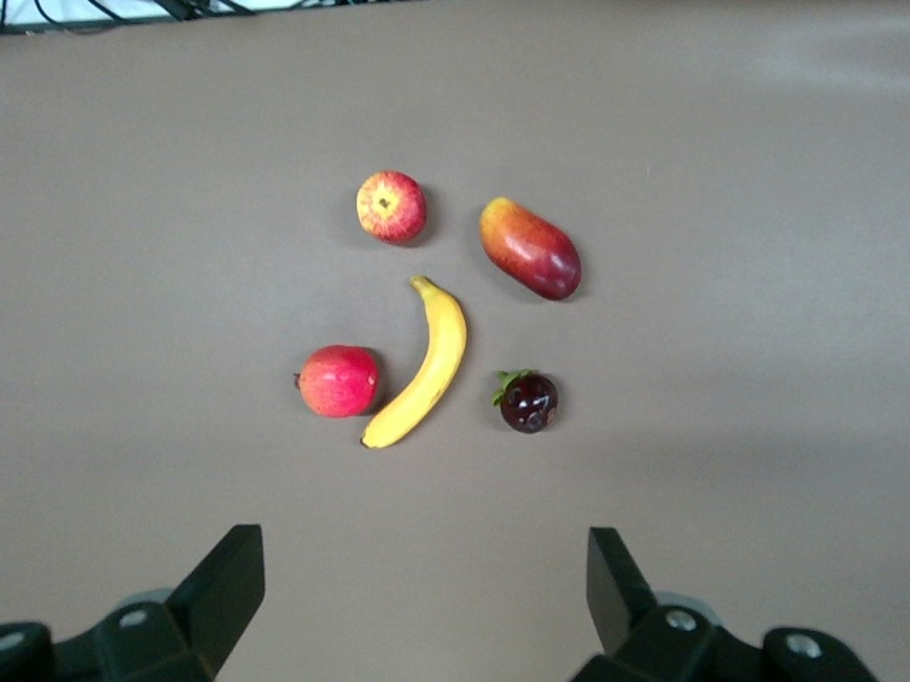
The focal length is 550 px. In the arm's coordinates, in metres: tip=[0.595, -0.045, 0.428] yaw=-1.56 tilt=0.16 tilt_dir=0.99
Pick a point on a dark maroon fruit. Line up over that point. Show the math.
Dark maroon fruit: at (526, 402)
Spot straight below the gripper: (501, 407)
Offset right in the picture ≈ 0.026 m
Offset up in the picture ≈ 0.006 m
Picture right, in the arm's axes = (cos(yaw), sin(yaw)) = (cos(-1.56), sin(-1.56)) = (0.011, -1.000)
Picture up, in the arm's axes = (-sin(yaw), cos(yaw)) = (1.000, 0.011)
Move = offset right * picture right + offset up * picture up = 0.026 * (0.011, -1.000) + 0.006 * (1.000, 0.011) = (0.006, -0.026) m
Goal = tip + move = (0.595, -0.045) + (0.006, -0.026) = (0.601, -0.071) m
Length of the move = sqrt(0.006^2 + (-0.026)^2) = 0.027 m
Already lined up (within 0.02 m)? 0.027 >= 0.02, so no
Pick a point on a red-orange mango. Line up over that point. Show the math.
Red-orange mango: at (529, 246)
Spot straight below the gripper: (501, 407)
Offset right in the picture ≈ 0.032 m
Offset up in the picture ≈ 0.157 m
Picture right, in the arm's axes = (cos(yaw), sin(yaw)) = (cos(-1.56), sin(-1.56)) = (0.011, -1.000)
Picture up, in the arm's axes = (-sin(yaw), cos(yaw)) = (1.000, 0.011)
Move = offset right * picture right + offset up * picture up = 0.032 * (0.011, -1.000) + 0.157 * (1.000, 0.011) = (0.157, -0.030) m
Goal = tip + move = (0.595, -0.045) + (0.157, -0.030) = (0.752, -0.075) m
Length of the move = sqrt(0.157^2 + (-0.030)^2) = 0.160 m
Already lined up (within 0.02 m)? 0.160 >= 0.02, so no
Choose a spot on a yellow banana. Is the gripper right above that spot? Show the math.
Yellow banana: at (427, 368)
Spot straight below the gripper: (501, 407)
Offset right in the picture ≈ -0.075 m
Offset up in the picture ≈ 0.040 m
Picture right, in the arm's axes = (cos(yaw), sin(yaw)) = (cos(-1.56), sin(-1.56)) = (0.011, -1.000)
Picture up, in the arm's axes = (-sin(yaw), cos(yaw)) = (1.000, 0.011)
Move = offset right * picture right + offset up * picture up = -0.075 * (0.011, -1.000) + 0.040 * (1.000, 0.011) = (0.039, 0.075) m
Goal = tip + move = (0.595, -0.045) + (0.039, 0.075) = (0.634, 0.030) m
Length of the move = sqrt(0.039^2 + 0.075^2) = 0.085 m
Lined up (within 0.02 m)? 0.085 >= 0.02, so no
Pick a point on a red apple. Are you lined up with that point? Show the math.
Red apple: at (391, 206)
Spot straight below the gripper: (501, 407)
Offset right in the picture ≈ -0.100 m
Offset up in the picture ≈ 0.199 m
Picture right, in the arm's axes = (cos(yaw), sin(yaw)) = (cos(-1.56), sin(-1.56)) = (0.011, -1.000)
Picture up, in the arm's axes = (-sin(yaw), cos(yaw)) = (1.000, 0.011)
Move = offset right * picture right + offset up * picture up = -0.100 * (0.011, -1.000) + 0.199 * (1.000, 0.011) = (0.198, 0.102) m
Goal = tip + move = (0.595, -0.045) + (0.198, 0.102) = (0.793, 0.057) m
Length of the move = sqrt(0.198^2 + 0.102^2) = 0.223 m
Lined up (within 0.02 m)? 0.223 >= 0.02, so no
